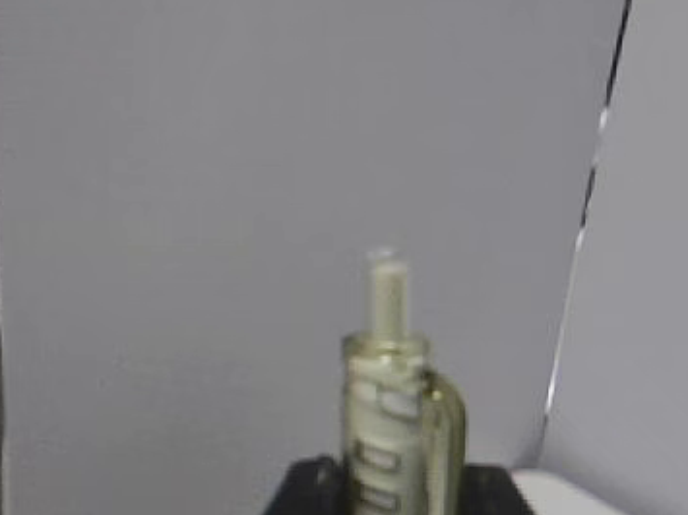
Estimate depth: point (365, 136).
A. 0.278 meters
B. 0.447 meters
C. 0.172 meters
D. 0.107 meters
B
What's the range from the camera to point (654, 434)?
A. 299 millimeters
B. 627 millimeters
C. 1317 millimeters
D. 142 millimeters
B
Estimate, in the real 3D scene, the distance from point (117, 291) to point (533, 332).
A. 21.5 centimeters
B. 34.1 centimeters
B
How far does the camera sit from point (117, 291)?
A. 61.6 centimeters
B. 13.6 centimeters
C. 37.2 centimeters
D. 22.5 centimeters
C
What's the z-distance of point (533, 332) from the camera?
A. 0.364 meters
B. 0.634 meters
B
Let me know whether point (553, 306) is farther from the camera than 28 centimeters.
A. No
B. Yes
B
